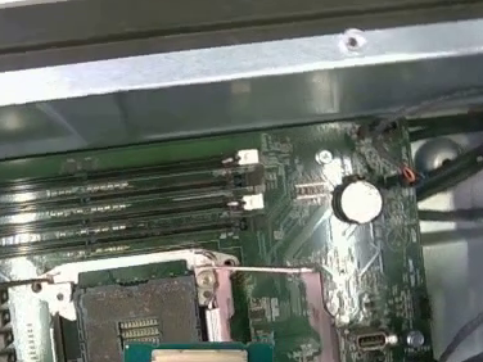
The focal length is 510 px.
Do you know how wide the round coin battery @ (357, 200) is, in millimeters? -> around 24 mm
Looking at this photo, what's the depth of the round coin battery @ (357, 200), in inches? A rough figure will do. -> around 10 in
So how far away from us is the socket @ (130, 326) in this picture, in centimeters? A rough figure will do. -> around 25 cm
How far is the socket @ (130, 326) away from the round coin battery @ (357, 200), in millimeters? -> around 126 mm
